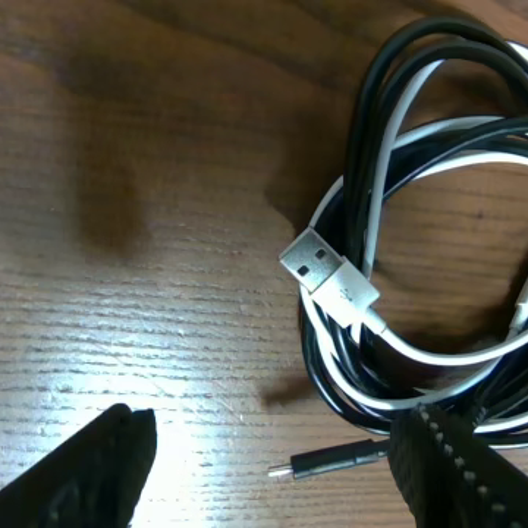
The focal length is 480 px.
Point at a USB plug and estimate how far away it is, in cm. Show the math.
Pixel: (342, 292)
Edge pixels: (292, 242), (364, 313)
Apparent size = √((364 - 292)² + (313 - 242)²) = 101 px
Actual size ≈ 2.6 cm
Distance = focal length · actual size / apparent size = 480 · 2.6 / 101 = 12.4 cm
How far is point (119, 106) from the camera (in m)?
0.119
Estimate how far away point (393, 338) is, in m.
0.129
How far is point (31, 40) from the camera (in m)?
0.111
